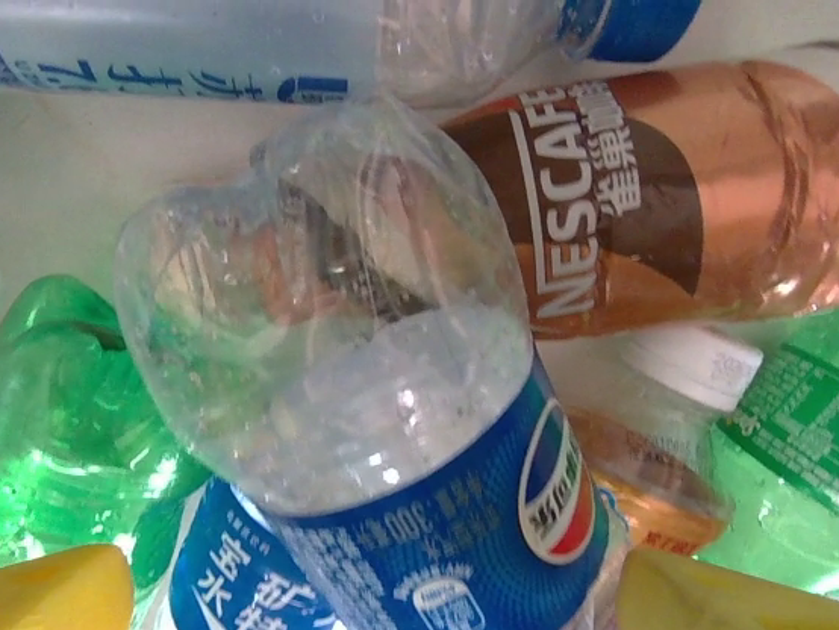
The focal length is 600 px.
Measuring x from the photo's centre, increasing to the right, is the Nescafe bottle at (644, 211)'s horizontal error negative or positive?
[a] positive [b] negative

a

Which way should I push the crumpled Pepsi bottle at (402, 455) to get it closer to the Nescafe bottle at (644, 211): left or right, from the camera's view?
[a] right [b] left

a

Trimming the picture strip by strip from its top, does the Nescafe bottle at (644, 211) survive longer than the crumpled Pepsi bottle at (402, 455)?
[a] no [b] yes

a

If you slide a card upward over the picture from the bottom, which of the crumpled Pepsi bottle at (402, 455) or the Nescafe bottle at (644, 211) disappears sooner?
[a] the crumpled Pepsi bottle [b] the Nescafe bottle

a

